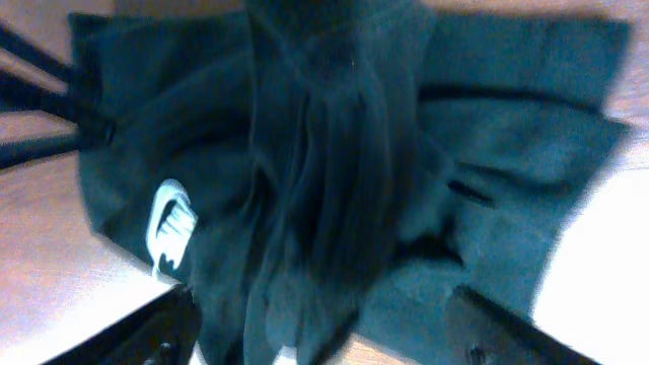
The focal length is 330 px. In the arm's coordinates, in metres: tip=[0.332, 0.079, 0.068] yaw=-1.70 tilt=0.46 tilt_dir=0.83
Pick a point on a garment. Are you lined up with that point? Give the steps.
Garment: pixel (433, 180)
Going straight down, the gripper lands at: (376, 230)
Error right in the image ≈ 0.025 m
Error up in the image ≈ 0.027 m
Image right, in the arm's axes = (cos(yaw), sin(yaw)) = (cos(-1.70), sin(-1.70)) = (-0.129, -0.992)
Image up, in the arm's axes = (-sin(yaw), cos(yaw)) = (0.992, -0.129)
Move = error right × image right + error up × image up = 0.025 × (-0.129, -0.992) + 0.027 × (0.992, -0.129) = (0.024, -0.028) m
Target = tip + move = (0.332, 0.079) + (0.024, -0.028) = (0.356, 0.051) m
Length of the move = √(0.024² + (-0.028)²) = 0.037 m
Lined up (within 0.02 m)? 0.037 ≥ 0.02, so no
